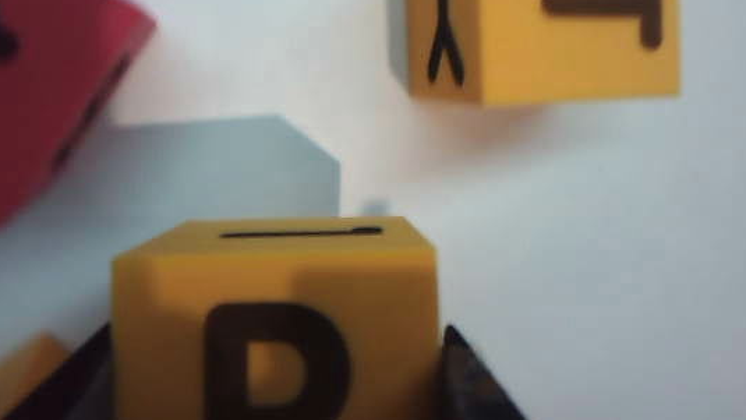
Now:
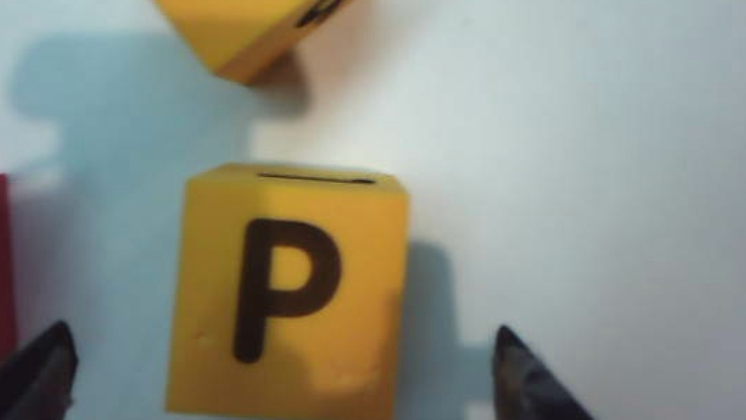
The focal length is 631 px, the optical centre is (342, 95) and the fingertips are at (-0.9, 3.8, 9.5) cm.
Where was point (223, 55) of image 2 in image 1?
[502, 103]
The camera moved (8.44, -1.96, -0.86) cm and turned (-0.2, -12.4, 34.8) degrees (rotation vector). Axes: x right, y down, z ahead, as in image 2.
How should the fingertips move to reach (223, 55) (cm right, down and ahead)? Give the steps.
In image 1: (502, 103)
Lens distortion: small
With the camera's turn undone = (502, 103) rotated by (0.2, 12.4, -34.8) degrees = (622, -41)
Parallax in x = 622 - 223 = 399 px
Pixels from centre = 622 - 342 = 280 px
Depth = (focal length × move right - pixels from centre × move ahead) / parallax = (631 × 8.44 - 280 × (-0.86)) / 399 = (5325.64 - (-240.8)) / 399 = 5566.44 / 399 = 14.0 cm
Right of the camera = (x - centre x) × depth / focal length = (223 - 342) × 14.0 / 631 = -2.6 cm
Down from the camera = (y - centre y) × depth / focal length = (55 - 95) × 14.0 / 631 = -0.9 cm
From the fingertips = (right, down, depth) - fingertips = (-2.6, -0.9, 14.0) - (-0.9, 3.8, 9.5) = (-1.7, -4.7, 4.5) cm
If I closed now, would that point be between the fingertips? no
